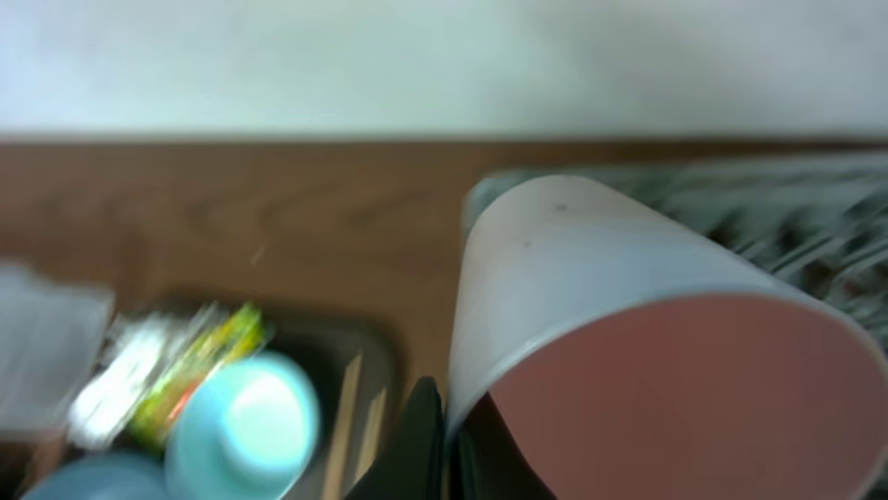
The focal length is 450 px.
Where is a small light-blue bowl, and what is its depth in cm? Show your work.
Location: (242, 445)
Edges: (175, 426), (319, 426)
Size in pixels = 319 - 175 = 144 px
Real size: about 11.7 cm
Distance = focal length * real size / size in pixels = 450 * 11.7 / 144 = 36.6 cm
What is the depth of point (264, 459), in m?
0.40
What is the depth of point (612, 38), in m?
0.37
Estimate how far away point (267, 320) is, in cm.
45.0
